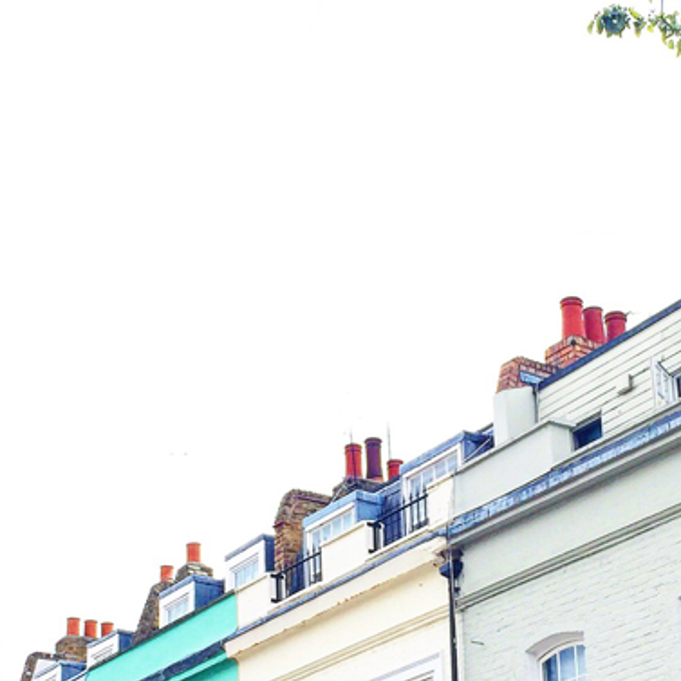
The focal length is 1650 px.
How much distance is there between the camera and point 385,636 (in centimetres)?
2030

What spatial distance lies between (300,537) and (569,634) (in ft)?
25.9

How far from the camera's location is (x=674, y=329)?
18385mm

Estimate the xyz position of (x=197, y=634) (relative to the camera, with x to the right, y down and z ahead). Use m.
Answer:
(-2.14, 4.41, 24.63)

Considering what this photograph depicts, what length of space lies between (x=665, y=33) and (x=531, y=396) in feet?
31.8

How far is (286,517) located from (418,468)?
354 cm

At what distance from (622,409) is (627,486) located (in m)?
1.83

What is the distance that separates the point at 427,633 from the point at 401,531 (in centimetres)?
183

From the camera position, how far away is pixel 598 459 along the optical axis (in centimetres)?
1715

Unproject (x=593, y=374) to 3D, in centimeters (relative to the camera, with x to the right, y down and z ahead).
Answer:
(300, 41, 1955)

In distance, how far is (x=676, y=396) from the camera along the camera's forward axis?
18.0 m

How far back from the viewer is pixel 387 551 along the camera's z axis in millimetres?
20483

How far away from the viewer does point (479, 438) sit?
70.6 ft

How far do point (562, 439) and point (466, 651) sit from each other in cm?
271

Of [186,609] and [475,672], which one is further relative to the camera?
[186,609]

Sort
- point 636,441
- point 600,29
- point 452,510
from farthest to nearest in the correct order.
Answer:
1. point 452,510
2. point 636,441
3. point 600,29

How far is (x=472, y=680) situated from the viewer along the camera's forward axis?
18.6 meters

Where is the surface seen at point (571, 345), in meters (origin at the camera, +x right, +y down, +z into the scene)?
(3.09, 0.07, 22.08)

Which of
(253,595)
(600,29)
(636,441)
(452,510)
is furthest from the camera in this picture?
(253,595)

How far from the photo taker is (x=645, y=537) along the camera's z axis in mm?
16651

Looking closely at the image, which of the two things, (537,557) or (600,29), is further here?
(537,557)

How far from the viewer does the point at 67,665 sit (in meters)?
30.0

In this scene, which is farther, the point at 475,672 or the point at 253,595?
the point at 253,595
